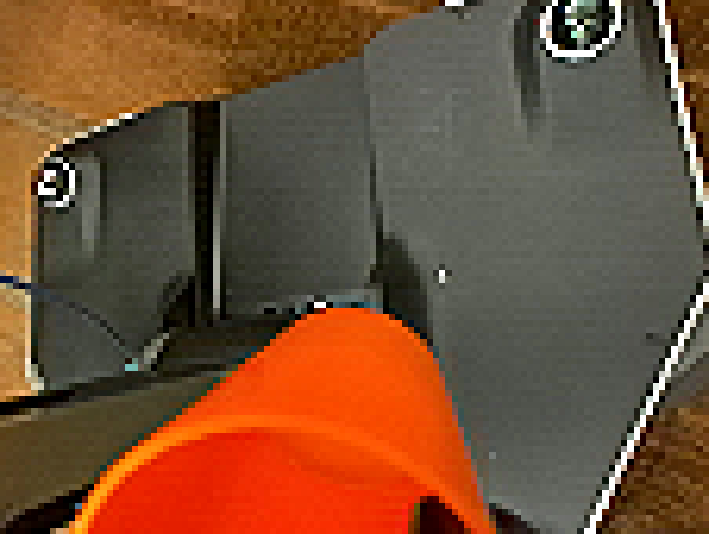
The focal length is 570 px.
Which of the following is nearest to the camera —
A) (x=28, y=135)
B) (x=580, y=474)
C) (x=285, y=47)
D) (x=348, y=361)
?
(x=348, y=361)

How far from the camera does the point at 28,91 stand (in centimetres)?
104.9

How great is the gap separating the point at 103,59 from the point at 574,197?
87.4 centimetres

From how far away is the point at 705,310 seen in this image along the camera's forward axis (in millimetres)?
358

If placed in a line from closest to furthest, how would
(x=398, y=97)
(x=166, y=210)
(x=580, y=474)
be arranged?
(x=580, y=474)
(x=398, y=97)
(x=166, y=210)

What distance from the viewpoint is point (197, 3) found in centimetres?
90.0

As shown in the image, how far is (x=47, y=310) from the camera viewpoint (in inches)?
24.28

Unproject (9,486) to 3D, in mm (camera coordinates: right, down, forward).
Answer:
(-121, 77, 201)

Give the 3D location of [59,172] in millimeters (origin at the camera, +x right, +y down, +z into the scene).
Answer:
(-319, -102, 623)

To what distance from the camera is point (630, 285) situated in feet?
1.248

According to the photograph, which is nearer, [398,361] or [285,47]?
[398,361]

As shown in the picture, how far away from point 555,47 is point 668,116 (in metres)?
0.095

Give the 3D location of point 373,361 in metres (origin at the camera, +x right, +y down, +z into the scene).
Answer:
(0.005, 0.024, 0.143)

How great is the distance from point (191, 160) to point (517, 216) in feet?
1.053

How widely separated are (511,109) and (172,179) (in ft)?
1.089

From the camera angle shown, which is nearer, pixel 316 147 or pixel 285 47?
pixel 316 147

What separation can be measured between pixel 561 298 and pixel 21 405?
12.98 inches

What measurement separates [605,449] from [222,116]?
0.460 meters

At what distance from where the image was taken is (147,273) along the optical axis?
56.3 cm

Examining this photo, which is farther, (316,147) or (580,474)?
(316,147)

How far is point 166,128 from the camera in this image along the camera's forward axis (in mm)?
580

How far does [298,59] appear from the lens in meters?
0.825

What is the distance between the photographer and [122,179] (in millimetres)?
596
